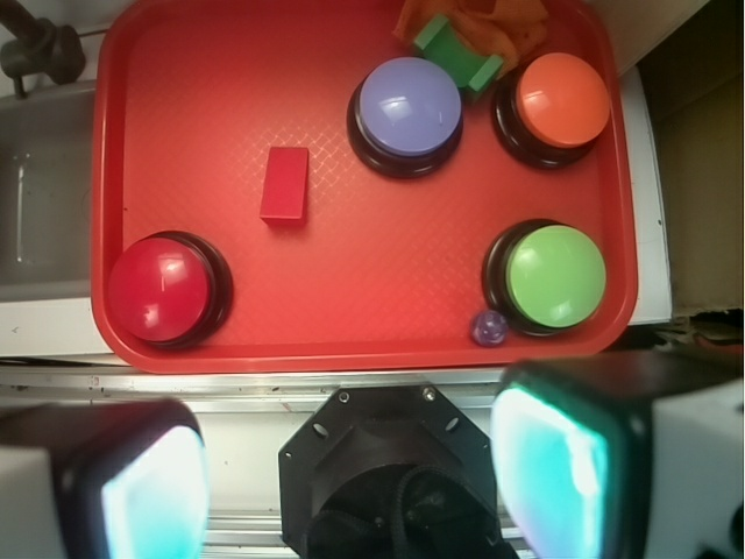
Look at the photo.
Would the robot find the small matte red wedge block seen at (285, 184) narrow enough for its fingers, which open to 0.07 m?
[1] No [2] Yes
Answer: 2
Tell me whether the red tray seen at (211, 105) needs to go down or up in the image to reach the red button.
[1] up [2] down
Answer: 2
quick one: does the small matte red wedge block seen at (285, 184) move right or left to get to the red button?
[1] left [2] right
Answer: 1
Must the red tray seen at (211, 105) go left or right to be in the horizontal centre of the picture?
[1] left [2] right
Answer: 2
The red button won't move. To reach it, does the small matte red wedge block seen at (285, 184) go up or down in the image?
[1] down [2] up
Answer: 1
